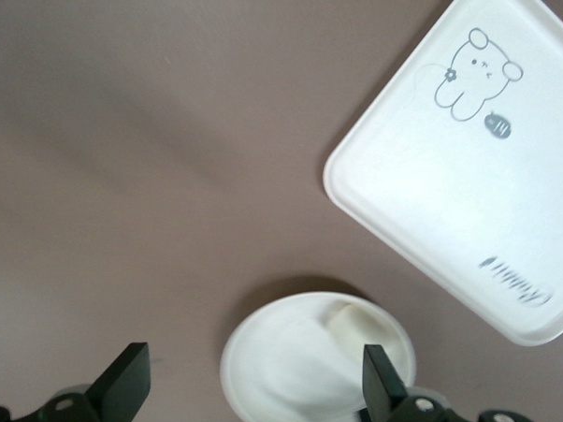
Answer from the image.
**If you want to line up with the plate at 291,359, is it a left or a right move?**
right

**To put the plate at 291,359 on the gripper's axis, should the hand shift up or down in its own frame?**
down

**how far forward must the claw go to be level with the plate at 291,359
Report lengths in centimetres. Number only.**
22.5

